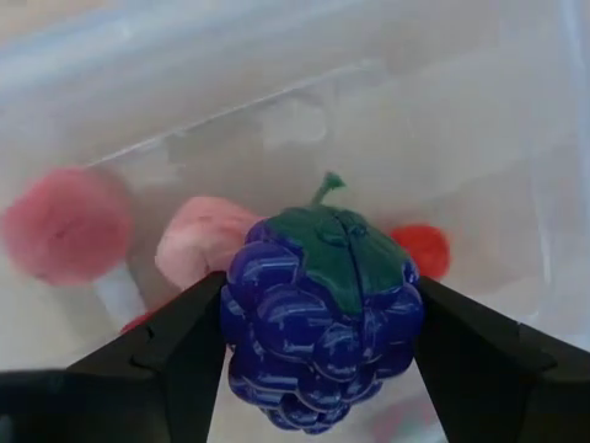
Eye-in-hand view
Q: hey which is further back, the surface at (273, 21) or the surface at (444, 199)
A: surface at (444, 199)
Q: Which sits further from the lens, the surface at (423, 197) or the surface at (28, 122)?
A: surface at (423, 197)
Q: How far into the scene is the surface at (262, 80), counting from the camera? Answer in centimeters. Number only.
A: 12.9
Q: I need the actual distance from the surface at (423, 197) to the surface at (28, 122), not the on-screen one. Answer in centimeters. Number only.
A: 13.4
Q: What's the as-the-crow-flies distance from the surface at (349, 122) to the surface at (262, 80)? Answer in centimeters. Number only.
A: 3.3
Q: Let me know the depth of the surface at (349, 122). Answer in centimeters. Number only.
A: 13.8
Q: Depth reading at the surface at (130, 276)? Answer in centimeters. Number only.
A: 13.4
